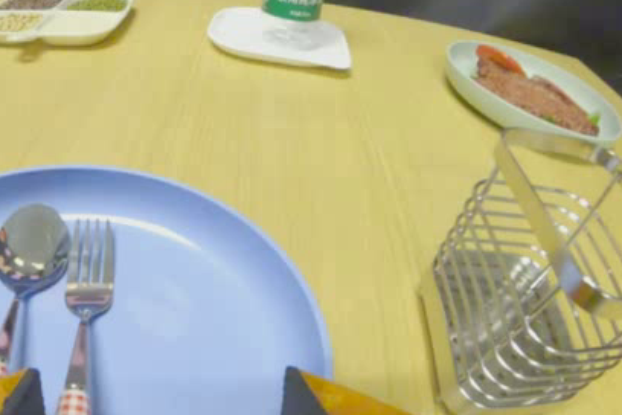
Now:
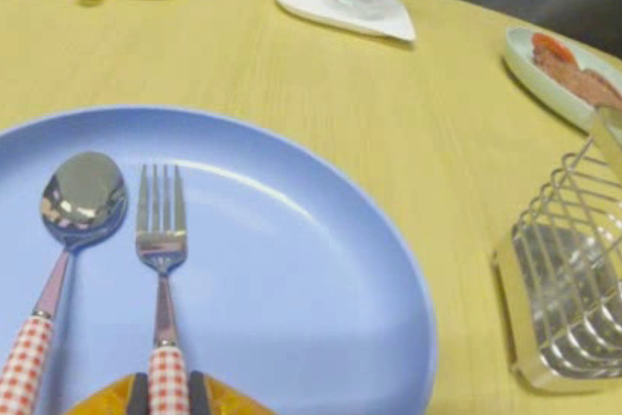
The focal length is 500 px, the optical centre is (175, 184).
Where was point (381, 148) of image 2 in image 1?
[306, 185]
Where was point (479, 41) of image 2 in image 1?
[421, 60]
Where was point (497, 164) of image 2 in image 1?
[431, 187]
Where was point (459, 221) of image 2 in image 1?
[385, 254]
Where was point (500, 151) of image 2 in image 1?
[436, 175]
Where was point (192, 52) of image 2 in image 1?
[123, 101]
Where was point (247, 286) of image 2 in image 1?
[158, 333]
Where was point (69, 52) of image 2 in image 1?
[5, 109]
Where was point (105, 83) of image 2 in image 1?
[37, 139]
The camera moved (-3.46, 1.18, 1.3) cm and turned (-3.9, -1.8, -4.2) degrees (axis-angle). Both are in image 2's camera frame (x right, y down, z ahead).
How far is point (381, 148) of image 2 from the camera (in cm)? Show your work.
In image 1: (306, 185)
Lens distortion: too large to triangulate
Depth ≈ 28.6 cm
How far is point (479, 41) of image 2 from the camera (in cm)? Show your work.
In image 1: (421, 60)
Lens distortion: too large to triangulate
Depth ≈ 45.6 cm
